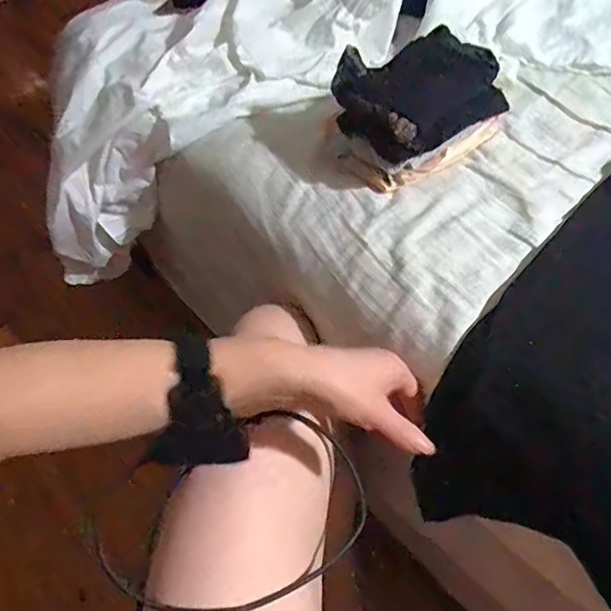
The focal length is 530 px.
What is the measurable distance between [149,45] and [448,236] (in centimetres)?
48.1

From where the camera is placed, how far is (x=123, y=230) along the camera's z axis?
29.58 inches

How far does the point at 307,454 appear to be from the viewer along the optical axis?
1.586ft

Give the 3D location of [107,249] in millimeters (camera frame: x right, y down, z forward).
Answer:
(-284, -81, 765)

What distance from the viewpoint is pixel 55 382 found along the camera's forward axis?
1.069 ft

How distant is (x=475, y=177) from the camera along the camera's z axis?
0.524 m

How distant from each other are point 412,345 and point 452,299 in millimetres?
51

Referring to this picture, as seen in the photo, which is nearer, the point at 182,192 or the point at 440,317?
the point at 440,317

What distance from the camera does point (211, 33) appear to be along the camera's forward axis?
2.206 feet

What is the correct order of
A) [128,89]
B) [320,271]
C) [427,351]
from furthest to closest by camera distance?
[128,89] > [320,271] > [427,351]

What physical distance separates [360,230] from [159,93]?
32.2 cm

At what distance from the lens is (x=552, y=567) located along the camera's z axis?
45.3cm

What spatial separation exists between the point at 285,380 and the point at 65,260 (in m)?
0.542

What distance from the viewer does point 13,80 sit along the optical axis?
57.3 centimetres

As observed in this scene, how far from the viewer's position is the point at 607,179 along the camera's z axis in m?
0.495

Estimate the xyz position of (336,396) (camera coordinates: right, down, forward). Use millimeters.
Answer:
(22, 65, 382)

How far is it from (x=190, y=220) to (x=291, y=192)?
0.764 ft

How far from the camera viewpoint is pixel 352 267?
0.492 meters

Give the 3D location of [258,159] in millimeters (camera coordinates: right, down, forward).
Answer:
(-52, -161, 588)

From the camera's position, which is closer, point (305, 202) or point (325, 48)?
point (305, 202)

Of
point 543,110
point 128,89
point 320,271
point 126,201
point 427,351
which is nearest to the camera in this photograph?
point 427,351

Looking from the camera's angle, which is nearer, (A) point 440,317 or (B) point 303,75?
(A) point 440,317

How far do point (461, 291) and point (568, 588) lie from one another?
0.261 metres
